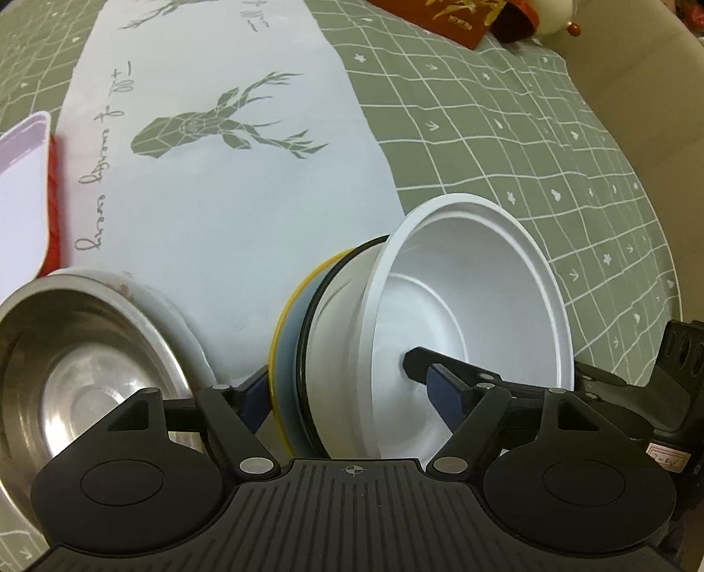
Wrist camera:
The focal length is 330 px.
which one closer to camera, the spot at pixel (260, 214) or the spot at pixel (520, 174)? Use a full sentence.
Measured from the camera, the closer of the spot at pixel (260, 214) and the spot at pixel (520, 174) is the spot at pixel (260, 214).

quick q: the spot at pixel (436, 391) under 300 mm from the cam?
yep

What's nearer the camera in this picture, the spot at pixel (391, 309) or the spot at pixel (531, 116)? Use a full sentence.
In this photo, of the spot at pixel (391, 309) and the spot at pixel (531, 116), the one closer to the camera is the spot at pixel (391, 309).

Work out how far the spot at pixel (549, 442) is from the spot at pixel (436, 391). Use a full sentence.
From the spot at pixel (549, 442) to the spot at pixel (436, 391) it is 63 mm.

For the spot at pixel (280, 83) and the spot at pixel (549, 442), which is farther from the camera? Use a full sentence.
From the camera's viewpoint, the farther of the spot at pixel (280, 83) and the spot at pixel (549, 442) is the spot at pixel (280, 83).

